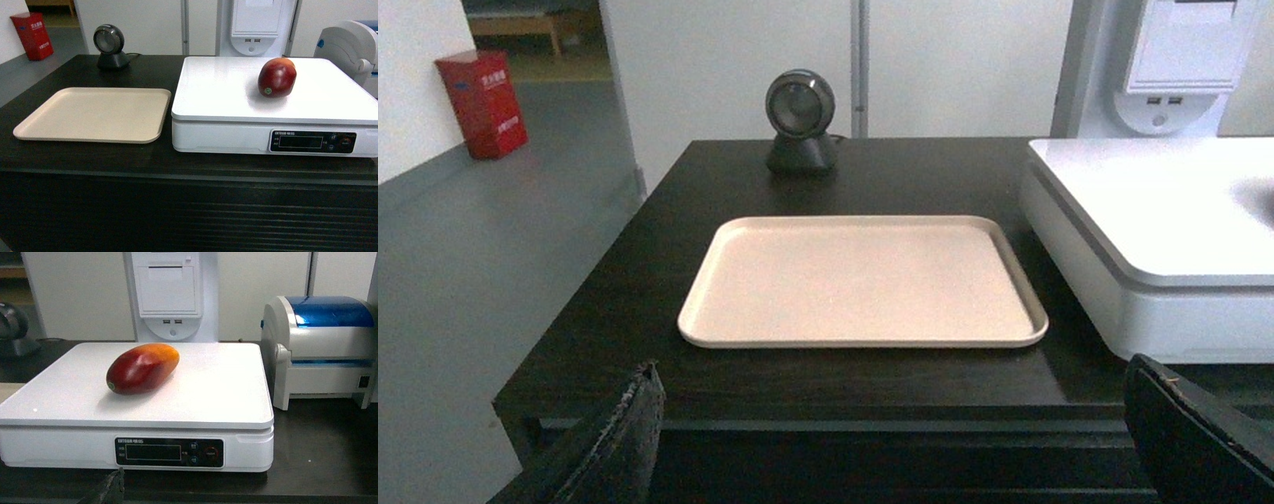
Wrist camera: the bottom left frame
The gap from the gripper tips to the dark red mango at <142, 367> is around 32.7 cm.
